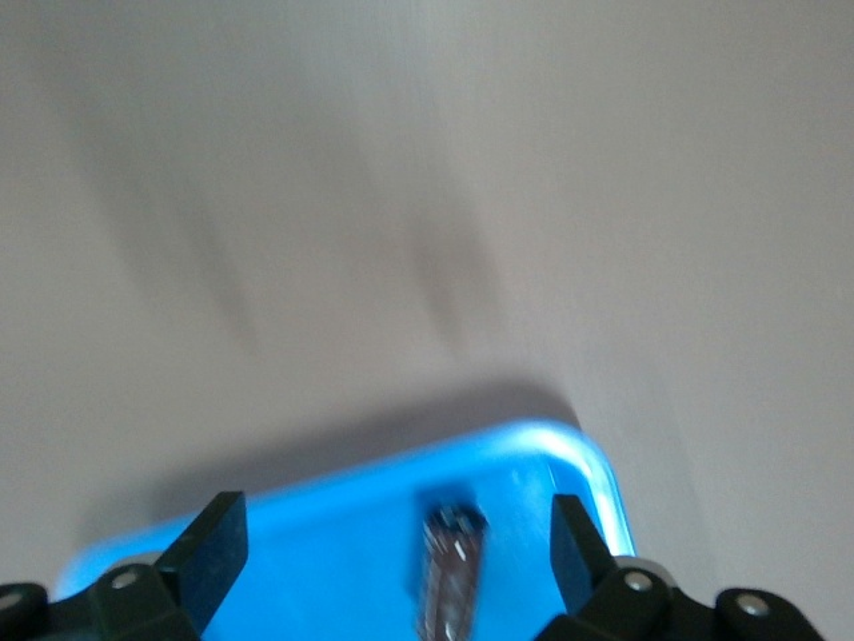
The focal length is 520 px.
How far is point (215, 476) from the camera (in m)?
0.255
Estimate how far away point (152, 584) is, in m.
0.104
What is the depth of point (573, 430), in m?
0.249
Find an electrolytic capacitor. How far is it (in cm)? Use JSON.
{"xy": [455, 528], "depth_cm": 23.4}
